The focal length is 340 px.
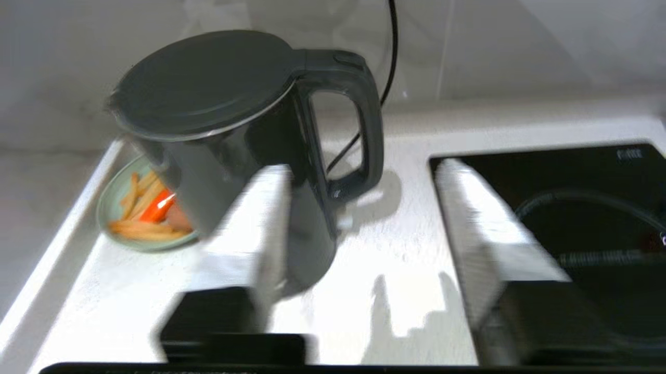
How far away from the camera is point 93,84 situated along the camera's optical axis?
46.2 cm

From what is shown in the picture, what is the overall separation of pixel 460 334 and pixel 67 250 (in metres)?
0.455

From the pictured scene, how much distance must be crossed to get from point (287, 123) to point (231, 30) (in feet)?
0.335

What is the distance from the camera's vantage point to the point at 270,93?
213 mm

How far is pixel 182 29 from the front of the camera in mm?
411

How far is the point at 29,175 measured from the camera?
38.2cm

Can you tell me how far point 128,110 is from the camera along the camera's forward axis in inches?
8.44

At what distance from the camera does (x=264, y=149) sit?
226 millimetres

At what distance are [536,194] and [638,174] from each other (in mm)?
142

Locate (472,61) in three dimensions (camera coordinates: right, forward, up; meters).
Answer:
(0.187, 0.454, 0.172)

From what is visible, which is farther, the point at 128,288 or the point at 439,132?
the point at 439,132

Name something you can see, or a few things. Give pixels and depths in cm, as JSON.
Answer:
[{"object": "glossy black electric kettle", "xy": [208, 103], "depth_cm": 21.0}, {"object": "white speckled counter", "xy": [405, 250], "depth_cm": 40.0}]

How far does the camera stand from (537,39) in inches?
17.10

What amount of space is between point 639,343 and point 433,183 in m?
0.259

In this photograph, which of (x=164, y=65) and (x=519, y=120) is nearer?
(x=164, y=65)

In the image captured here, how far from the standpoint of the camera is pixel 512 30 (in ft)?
1.391

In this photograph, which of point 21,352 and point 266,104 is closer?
point 266,104

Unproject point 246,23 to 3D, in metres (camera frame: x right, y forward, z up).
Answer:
(-0.105, 0.408, 0.201)
